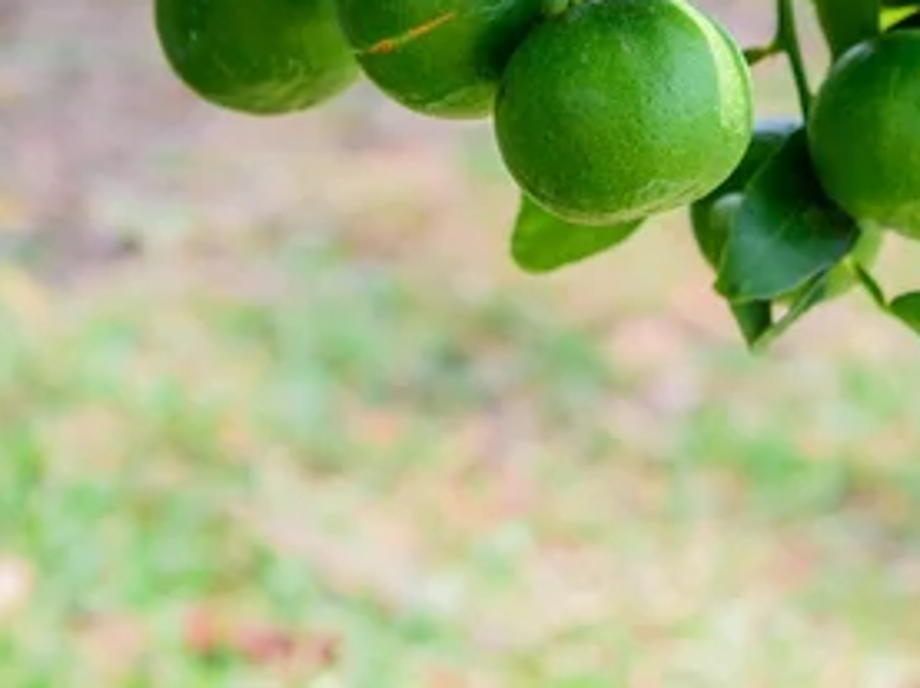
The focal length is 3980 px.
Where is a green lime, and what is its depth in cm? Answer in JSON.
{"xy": [622, 108], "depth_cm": 77.3}
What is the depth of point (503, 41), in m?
0.796
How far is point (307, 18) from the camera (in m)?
0.890
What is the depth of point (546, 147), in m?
0.771
